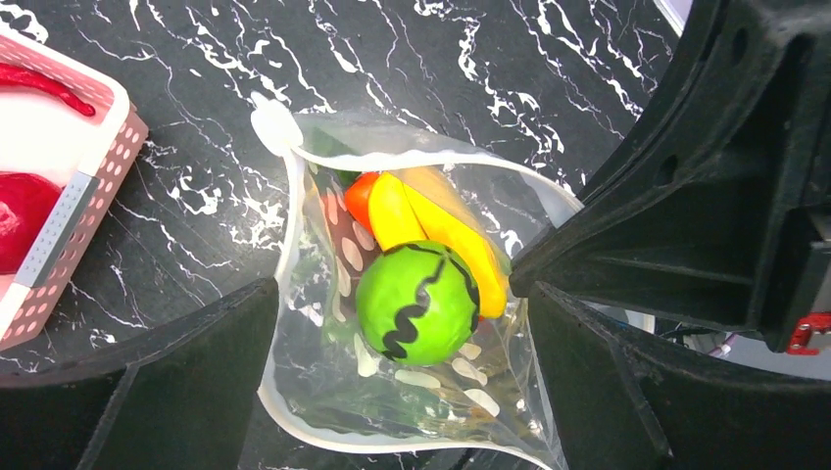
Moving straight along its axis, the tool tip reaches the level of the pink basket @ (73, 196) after 11 centimeters.
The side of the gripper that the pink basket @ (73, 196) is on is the left.
